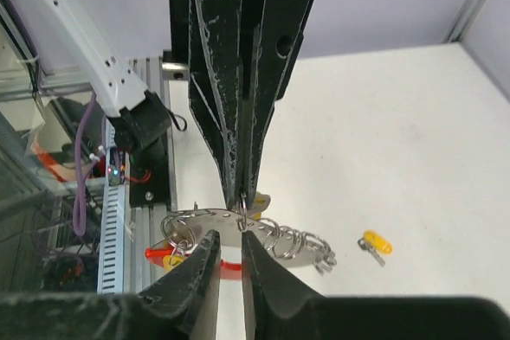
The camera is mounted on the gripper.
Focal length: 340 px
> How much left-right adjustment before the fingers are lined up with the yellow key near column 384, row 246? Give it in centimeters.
Right: 23.5 cm.
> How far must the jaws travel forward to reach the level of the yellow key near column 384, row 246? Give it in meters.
~0.192 m.
